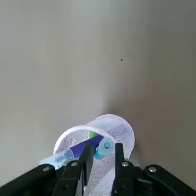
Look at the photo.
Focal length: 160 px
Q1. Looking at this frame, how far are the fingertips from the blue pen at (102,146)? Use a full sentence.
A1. The distance separating the blue pen at (102,146) from the fingertips is 18mm.

